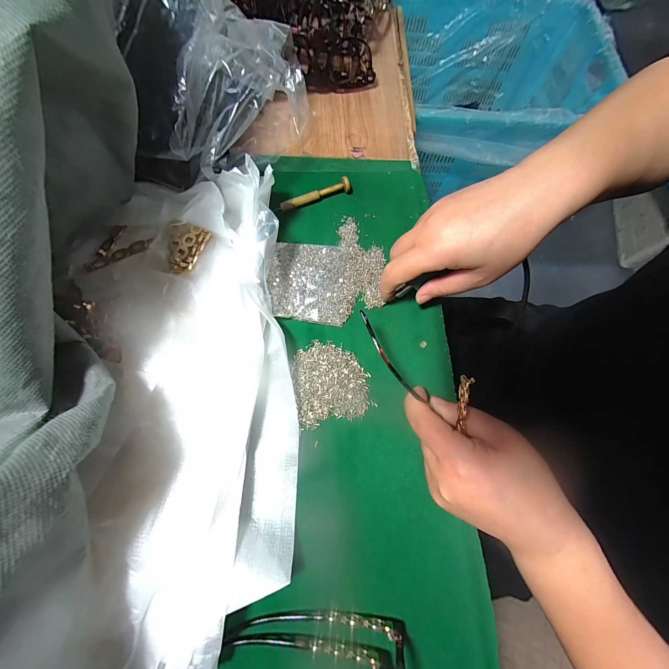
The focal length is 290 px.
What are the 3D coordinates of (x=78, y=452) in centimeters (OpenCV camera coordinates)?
(-12.3, 5.7, 14.1)

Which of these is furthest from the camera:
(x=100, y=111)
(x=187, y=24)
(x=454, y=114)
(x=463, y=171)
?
(x=463, y=171)

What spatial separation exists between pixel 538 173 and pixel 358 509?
0.278 m

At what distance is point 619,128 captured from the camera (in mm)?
199

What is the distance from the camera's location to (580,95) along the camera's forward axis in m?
0.774

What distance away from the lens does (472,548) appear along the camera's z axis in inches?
8.86

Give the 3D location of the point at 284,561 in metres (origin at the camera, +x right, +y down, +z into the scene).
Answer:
(-0.035, 0.161, 0.205)

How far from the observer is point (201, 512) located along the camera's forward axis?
0.648 ft

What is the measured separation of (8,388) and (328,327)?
209mm

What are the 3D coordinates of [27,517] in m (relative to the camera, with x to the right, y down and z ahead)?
(-0.127, 0.076, 0.120)

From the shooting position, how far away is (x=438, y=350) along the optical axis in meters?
0.268

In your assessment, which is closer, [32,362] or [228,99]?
[32,362]

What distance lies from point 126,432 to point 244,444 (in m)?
0.080

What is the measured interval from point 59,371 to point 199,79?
251mm

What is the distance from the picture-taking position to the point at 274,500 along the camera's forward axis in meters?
0.231

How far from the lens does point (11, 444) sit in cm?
15.8

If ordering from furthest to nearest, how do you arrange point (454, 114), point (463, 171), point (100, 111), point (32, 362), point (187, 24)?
point (463, 171) → point (454, 114) → point (187, 24) → point (100, 111) → point (32, 362)

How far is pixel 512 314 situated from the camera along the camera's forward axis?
33.5 cm

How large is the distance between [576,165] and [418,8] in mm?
994

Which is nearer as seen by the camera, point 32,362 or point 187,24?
point 32,362

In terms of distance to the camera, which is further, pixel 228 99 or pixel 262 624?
pixel 228 99

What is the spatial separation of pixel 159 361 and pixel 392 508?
22.0 centimetres

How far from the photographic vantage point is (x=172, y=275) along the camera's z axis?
0.814 feet
